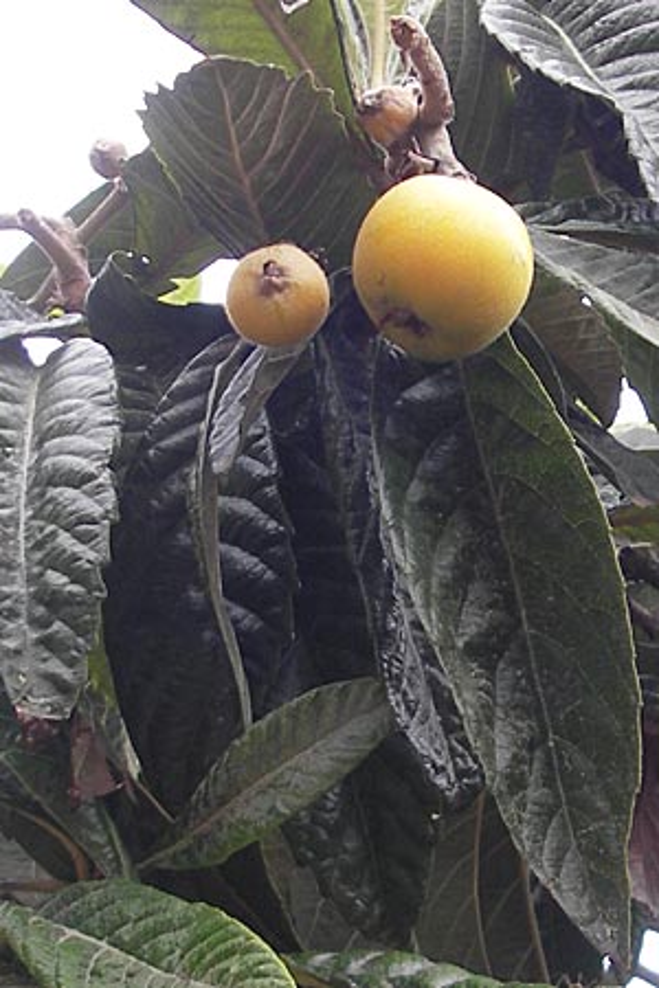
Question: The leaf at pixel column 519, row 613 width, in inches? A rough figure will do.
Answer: Roughly 2 inches.

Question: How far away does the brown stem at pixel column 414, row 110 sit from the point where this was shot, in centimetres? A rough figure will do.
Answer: Roughly 62 centimetres.

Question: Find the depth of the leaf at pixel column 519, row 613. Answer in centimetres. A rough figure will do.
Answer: Roughly 62 centimetres.

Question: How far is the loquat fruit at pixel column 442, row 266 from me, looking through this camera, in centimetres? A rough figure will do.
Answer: Roughly 58 centimetres.

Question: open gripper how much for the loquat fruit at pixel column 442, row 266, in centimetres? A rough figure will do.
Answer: Roughly 4 centimetres.

